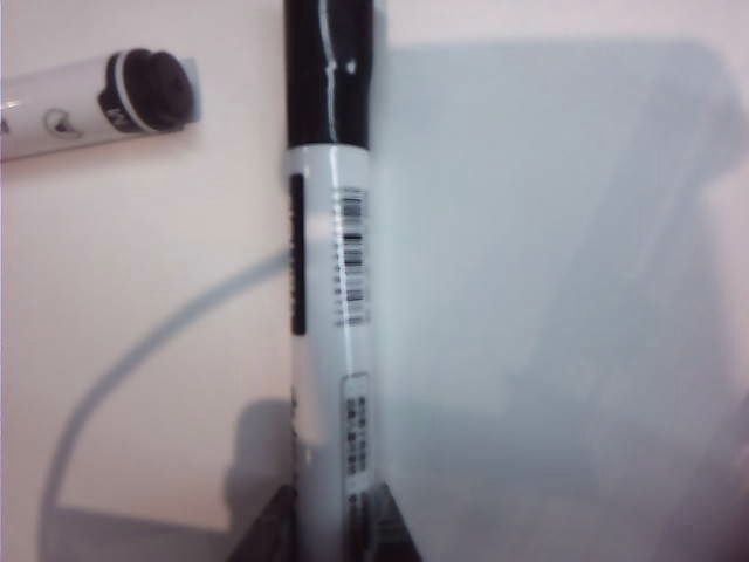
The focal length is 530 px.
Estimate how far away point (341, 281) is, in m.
0.09
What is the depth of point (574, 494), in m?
0.10
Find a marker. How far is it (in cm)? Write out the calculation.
Position in the image: (329, 34)
Endpoints: (291, 281), (367, 280)
Size in the image = sqrt((367 - 291)^2 + (281 - 280)^2) = 76 px
Physical size: about 1.3 cm
Depth = focal length * physical size / size in the image = 530 * 1.3 / 76 = 9.1 cm
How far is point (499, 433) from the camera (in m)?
0.10
